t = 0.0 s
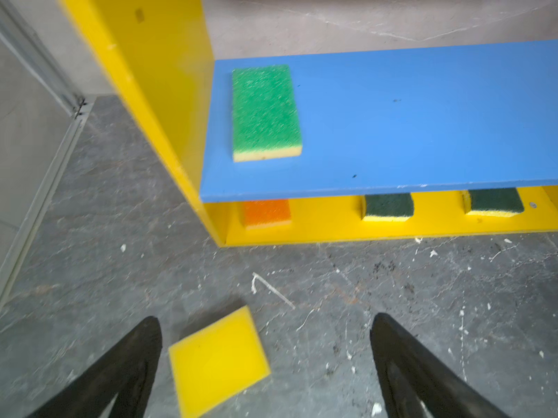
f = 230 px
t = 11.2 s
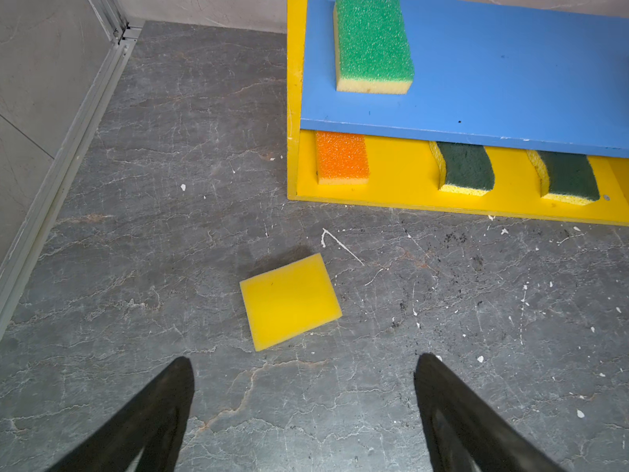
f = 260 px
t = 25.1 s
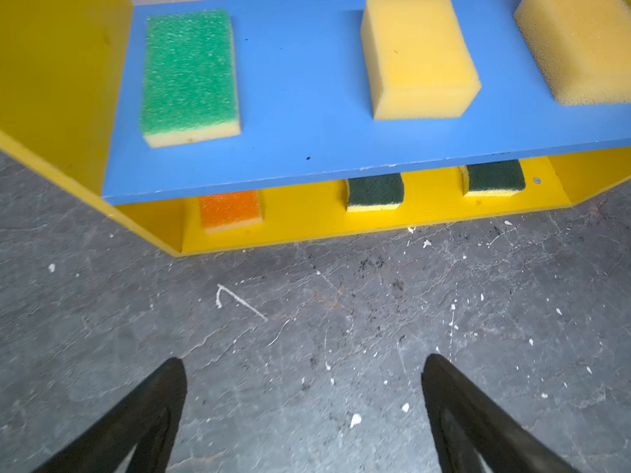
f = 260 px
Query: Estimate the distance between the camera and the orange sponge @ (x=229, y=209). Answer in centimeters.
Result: 30.3
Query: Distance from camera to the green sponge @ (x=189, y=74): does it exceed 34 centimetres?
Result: no
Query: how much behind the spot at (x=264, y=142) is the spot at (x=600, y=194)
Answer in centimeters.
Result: 16.6
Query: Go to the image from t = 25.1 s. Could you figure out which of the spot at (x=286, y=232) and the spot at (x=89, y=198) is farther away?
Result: spot at (x=286, y=232)
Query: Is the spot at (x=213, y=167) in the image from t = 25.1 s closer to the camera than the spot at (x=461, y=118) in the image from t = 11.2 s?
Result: yes
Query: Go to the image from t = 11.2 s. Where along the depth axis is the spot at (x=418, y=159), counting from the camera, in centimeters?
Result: 39.4
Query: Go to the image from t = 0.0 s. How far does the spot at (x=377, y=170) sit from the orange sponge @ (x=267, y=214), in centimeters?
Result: 15.8
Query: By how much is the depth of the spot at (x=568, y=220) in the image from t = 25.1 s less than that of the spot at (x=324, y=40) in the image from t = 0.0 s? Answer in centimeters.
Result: 10.3
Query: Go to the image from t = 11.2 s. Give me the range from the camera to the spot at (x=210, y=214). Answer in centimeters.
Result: 34.8
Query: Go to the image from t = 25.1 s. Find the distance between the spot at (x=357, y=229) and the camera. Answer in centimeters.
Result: 32.3
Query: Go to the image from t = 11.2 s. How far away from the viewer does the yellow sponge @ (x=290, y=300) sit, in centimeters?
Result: 29.1
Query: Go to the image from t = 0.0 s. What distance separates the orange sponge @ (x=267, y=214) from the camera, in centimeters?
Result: 33.6
